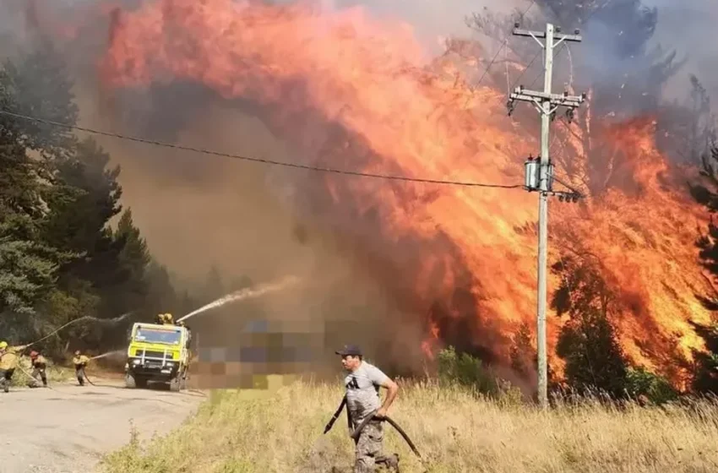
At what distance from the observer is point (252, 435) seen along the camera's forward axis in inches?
494

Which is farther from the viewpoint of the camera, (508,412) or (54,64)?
(54,64)

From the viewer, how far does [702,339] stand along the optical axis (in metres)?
24.3

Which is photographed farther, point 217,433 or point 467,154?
point 467,154

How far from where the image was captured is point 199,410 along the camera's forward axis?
16.9 metres

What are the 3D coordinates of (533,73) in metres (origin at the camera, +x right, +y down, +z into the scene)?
(8.74, -8.19, 32.59)

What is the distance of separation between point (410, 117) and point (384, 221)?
5145 millimetres

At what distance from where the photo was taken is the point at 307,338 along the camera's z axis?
26.7 m

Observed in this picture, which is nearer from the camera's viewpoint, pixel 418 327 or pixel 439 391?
pixel 439 391

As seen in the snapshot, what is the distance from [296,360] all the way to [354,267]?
10.0 metres

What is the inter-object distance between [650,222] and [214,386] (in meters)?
19.1

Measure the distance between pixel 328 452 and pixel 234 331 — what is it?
1860 cm

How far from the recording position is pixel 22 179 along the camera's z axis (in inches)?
1358

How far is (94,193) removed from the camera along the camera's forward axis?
41500 mm

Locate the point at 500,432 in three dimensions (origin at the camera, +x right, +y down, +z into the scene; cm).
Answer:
(260, 361, 1196)

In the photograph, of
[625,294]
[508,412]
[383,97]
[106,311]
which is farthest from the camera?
[106,311]

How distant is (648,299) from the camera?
84.5 ft

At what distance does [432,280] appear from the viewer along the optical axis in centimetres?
2986

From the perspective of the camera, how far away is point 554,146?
30.3m

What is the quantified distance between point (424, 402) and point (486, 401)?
5.78 ft

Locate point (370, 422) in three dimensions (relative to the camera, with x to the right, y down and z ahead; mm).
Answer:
(148, 2414, 8430)

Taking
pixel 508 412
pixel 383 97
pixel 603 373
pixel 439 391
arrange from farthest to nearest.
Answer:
pixel 383 97, pixel 603 373, pixel 439 391, pixel 508 412

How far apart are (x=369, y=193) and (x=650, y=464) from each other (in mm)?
23447
